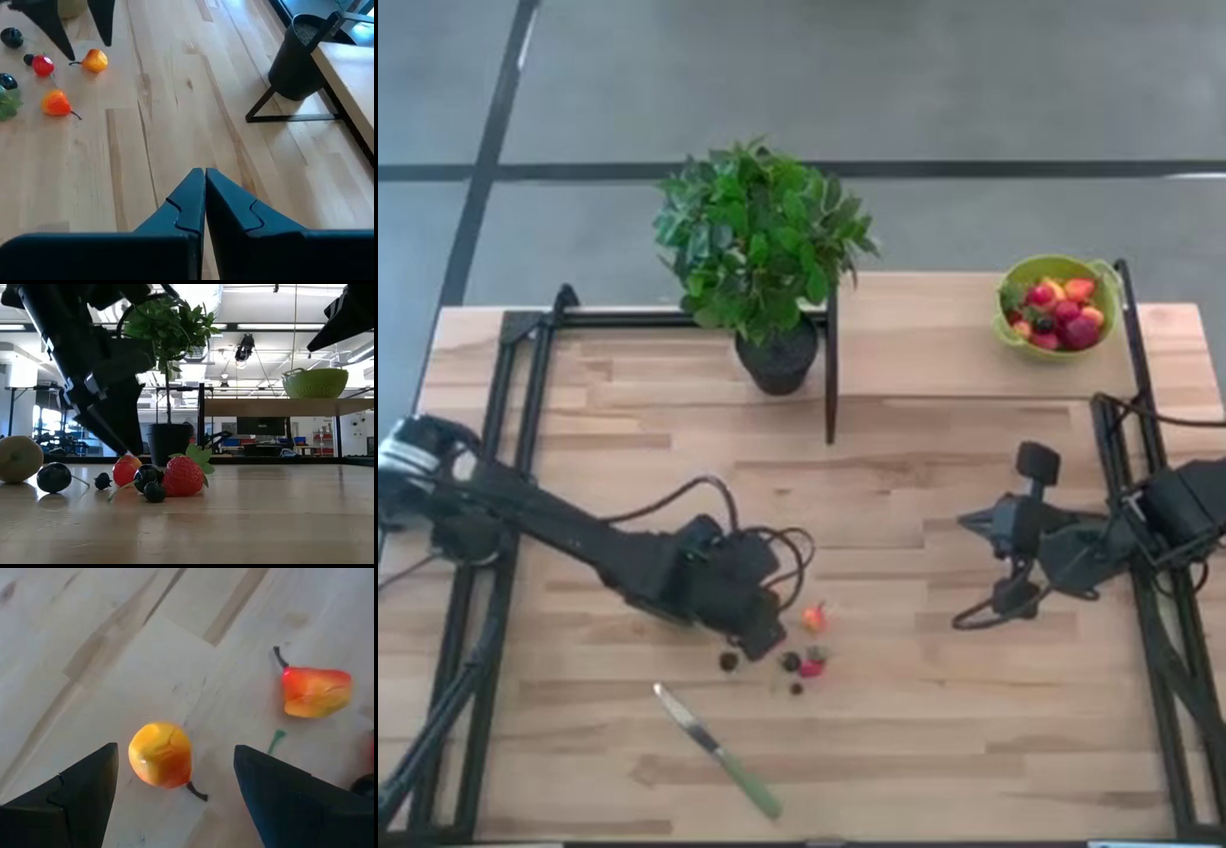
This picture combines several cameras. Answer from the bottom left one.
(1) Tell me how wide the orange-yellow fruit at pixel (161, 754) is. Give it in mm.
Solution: Looks like 31 millimetres.
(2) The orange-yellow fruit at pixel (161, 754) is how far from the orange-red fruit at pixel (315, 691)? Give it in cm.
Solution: Around 7.9 centimetres, point to point.
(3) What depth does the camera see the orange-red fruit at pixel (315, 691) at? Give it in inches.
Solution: Maybe 4.7 inches.
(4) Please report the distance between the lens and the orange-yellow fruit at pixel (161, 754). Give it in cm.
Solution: About 11.5 centimetres from the camera.
